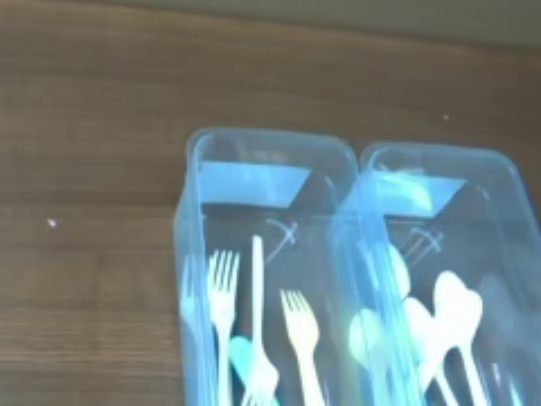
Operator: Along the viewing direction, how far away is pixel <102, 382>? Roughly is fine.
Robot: around 52 cm
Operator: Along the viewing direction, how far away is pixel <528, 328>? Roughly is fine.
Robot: around 60 cm
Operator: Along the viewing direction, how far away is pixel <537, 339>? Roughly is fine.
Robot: around 59 cm
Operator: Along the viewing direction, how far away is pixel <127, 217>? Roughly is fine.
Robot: around 60 cm
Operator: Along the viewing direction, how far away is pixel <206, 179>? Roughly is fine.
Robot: around 59 cm
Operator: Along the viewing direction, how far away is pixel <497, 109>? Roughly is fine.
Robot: around 81 cm
